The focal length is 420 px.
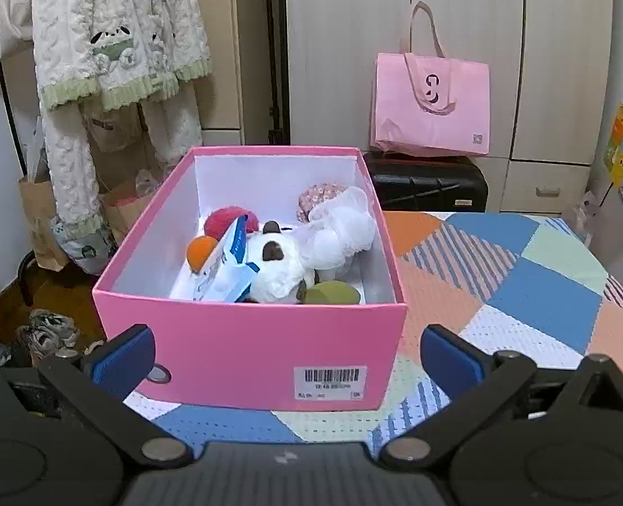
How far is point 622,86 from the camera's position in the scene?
96.6 centimetres

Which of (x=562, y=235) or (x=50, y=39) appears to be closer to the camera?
(x=562, y=235)

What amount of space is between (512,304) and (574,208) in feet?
3.672

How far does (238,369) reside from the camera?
10.92 inches

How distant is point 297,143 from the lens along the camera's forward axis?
1.216m

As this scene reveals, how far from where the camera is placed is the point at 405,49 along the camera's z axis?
104.5cm

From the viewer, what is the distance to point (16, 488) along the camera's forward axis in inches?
1.67

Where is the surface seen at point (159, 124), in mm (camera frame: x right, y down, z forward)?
(-470, -399, 1196)

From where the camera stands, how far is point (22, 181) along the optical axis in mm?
1178

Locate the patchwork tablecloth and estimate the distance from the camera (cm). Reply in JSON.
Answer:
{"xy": [540, 294], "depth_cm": 42.4}

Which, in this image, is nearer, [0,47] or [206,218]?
[206,218]

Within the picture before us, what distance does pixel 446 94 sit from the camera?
39.77 inches

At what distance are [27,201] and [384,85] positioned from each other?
3.978ft

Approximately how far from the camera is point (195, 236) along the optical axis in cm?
50.3

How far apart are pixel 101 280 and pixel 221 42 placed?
1.136 meters

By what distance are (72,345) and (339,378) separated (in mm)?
1216

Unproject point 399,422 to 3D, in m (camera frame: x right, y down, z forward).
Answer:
(0.069, 0.130, 0.297)

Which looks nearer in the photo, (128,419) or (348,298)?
(128,419)
